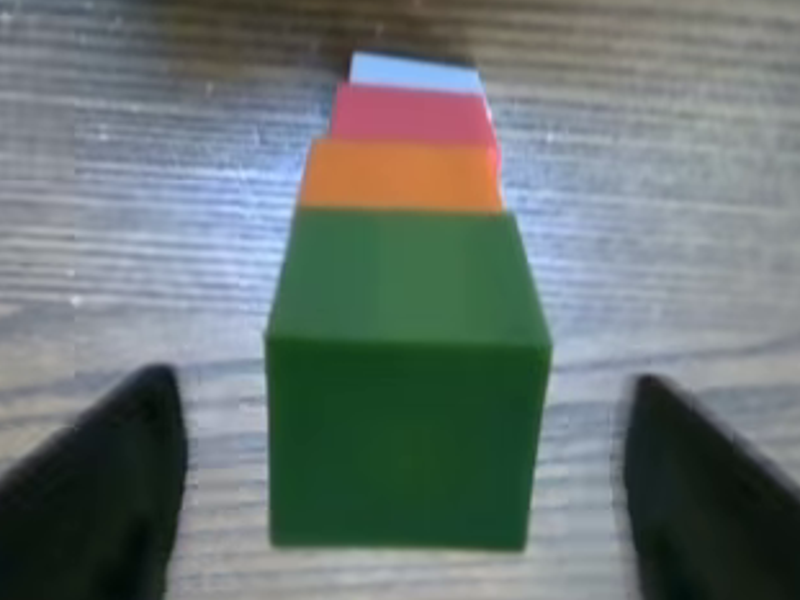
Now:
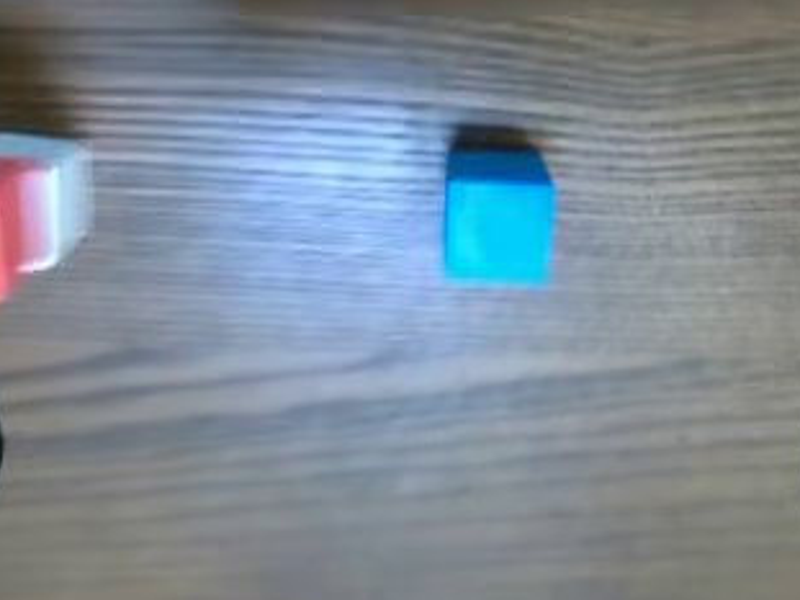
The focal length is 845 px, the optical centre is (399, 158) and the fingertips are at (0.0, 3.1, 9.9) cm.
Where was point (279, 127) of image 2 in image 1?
[722, 60]
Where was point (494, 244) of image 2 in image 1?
out of view
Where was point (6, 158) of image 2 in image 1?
[456, 93]
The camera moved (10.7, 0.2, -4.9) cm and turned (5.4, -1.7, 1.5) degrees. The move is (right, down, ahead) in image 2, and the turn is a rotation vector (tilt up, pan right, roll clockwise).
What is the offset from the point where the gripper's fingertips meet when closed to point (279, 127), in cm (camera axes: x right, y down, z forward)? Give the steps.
Same point in image 1: (722, 60)
Lens distortion: small
With the camera's turn undone = (722, 60) rotated by (-5.4, 1.7, -1.5) degrees = (747, 131)
Parallax in x = 747 − 279 = 468 px
Pixels from centre = 747 − 399 = 348 px
Depth = (focal length × move right − pixels from centre × move ahead) ÷ parallax = (845 × 10.7 − 348 × (-4.9)) ÷ 468 = (9041.5 − (-1705.2)) ÷ 468 = 10746.7 ÷ 468 = 23.0 cm
Right of the camera = (x − centre x) × depth ÷ focal length = (279 − 399) × 23.0 ÷ 845 = -3.3 cm
Down from the camera = (y − centre y) × depth ÷ focal length = (127 − 158) × 23.0 ÷ 845 = -0.8 cm
Offset = (right, down, depth) − fingertips = (-3.3, -0.8, 23.0) − (0.0, 3.1, 9.9) = (-3.3, -3.9, 13.1) cm
Would the fingertips close on that exact spot? no
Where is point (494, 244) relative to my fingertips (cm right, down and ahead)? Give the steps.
Same point in image 1: out of view, so can't triangulate
Depth by eye ≈ 20.5 cm
Right of the camera = (x − centre x) × depth ÷ focal length = (494 − 399) × 20.5 ÷ 845 = 2.3 cm
Down from the camera = (y − centre y) × depth ÷ focal length = (244 − 158) × 20.5 ÷ 845 = 2.1 cm
Offset = (right, down, depth) − fingertips = (2.3, 2.1, 20.5) − (0.0, 3.1, 9.9) = (2.3, -1.0, 10.6) cm
Would the fingertips close on that exact spot? no
